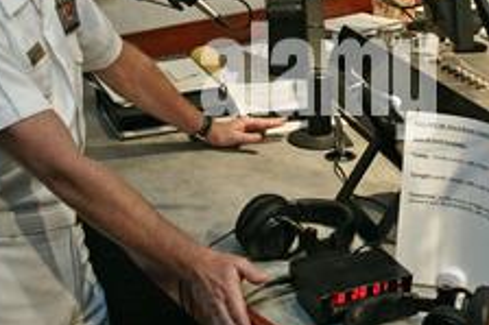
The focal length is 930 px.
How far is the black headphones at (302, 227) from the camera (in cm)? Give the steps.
Edges: (234, 227), (356, 227)
Real size ≈ 18.6 cm
Size in pixels = 356 - 234 = 122 px
Depth = focal length × real size / size in pixels = 930 × 18.6 / 122 = 141.8 cm
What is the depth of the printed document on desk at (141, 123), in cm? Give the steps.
Edges: (97, 113), (217, 85)
Real size ≈ 27.3 cm
Size in pixels = √((217 - 97)² + (113 - 85)²) = 123 px
Depth = focal length × real size / size in pixels = 930 × 27.3 / 123 = 206.4 cm
